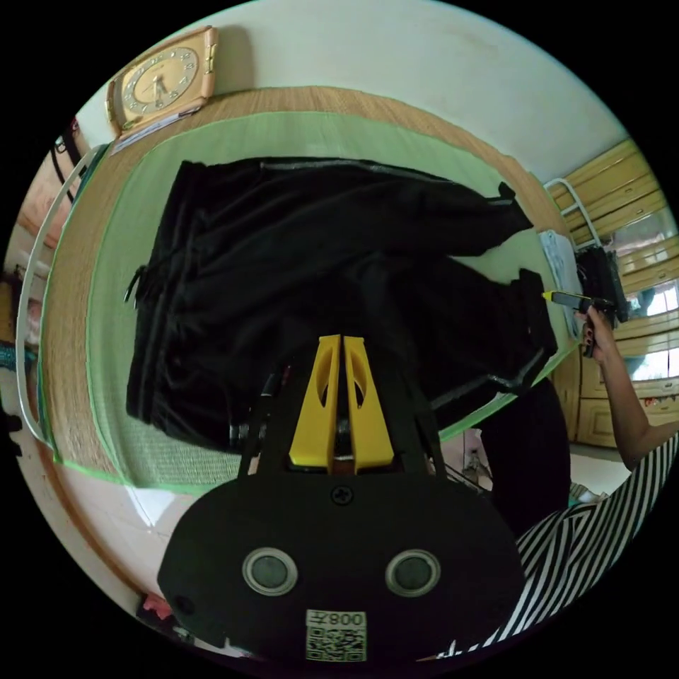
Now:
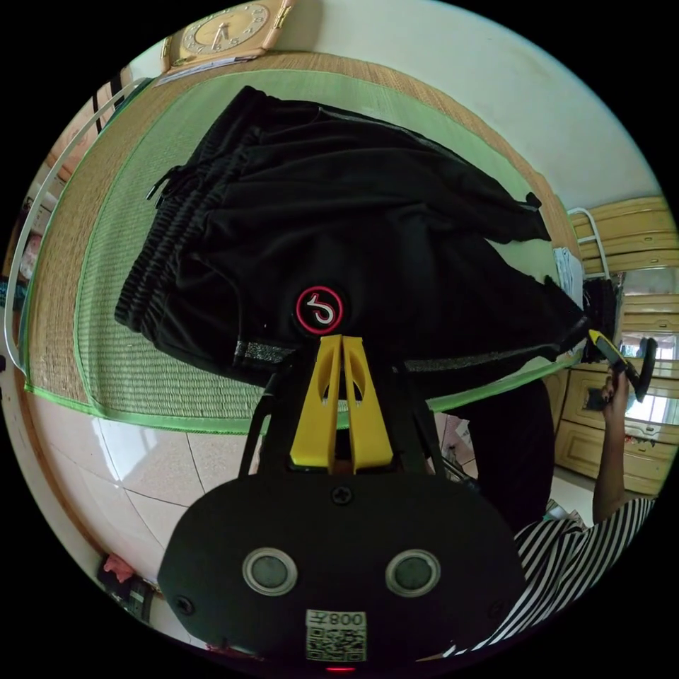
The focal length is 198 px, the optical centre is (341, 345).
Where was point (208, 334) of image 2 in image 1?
[205, 423]
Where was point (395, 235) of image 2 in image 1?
[356, 292]
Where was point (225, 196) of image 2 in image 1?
[188, 296]
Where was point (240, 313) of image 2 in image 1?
[228, 402]
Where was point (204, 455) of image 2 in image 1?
hidden
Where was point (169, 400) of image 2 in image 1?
[187, 472]
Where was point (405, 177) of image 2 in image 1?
[357, 225]
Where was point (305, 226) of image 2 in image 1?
[266, 311]
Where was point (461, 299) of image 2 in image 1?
[436, 337]
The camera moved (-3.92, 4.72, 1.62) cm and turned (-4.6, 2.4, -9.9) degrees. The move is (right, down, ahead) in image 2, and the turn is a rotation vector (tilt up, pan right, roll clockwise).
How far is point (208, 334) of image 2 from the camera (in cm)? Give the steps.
Same point in image 1: (205, 423)
Lens distortion: too large to triangulate
Estimated depth: about 13.7 cm
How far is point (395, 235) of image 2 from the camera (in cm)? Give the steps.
Same point in image 1: (356, 292)
Lens distortion: too large to triangulate
Estimated depth: about 18.8 cm
